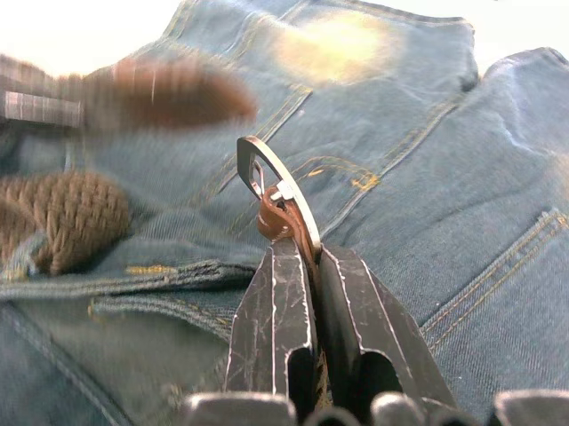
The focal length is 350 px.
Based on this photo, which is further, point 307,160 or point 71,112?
point 307,160

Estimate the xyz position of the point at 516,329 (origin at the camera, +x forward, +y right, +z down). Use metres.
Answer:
(0.169, 0.112, 0.056)

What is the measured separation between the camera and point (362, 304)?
6.8 cm

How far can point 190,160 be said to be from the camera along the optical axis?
22.2 cm

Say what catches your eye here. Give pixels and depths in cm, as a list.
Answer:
- buckle (270, 192): 11.5 cm

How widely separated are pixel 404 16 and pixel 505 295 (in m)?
0.313

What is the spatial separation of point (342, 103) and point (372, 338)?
9.22 inches

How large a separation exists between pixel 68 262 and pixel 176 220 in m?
0.055

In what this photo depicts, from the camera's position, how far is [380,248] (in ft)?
0.626

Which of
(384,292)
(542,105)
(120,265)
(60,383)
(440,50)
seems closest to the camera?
(384,292)

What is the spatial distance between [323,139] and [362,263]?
0.175 m

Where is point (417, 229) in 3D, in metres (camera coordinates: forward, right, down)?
(0.199, 0.075, 0.008)

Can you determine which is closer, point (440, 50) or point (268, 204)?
point (268, 204)

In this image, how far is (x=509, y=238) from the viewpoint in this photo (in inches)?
7.78

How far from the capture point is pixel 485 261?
7.43 inches

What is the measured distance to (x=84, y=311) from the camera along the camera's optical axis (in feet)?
0.498

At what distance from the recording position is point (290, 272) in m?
0.074

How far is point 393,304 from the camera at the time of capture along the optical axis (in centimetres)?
6.9
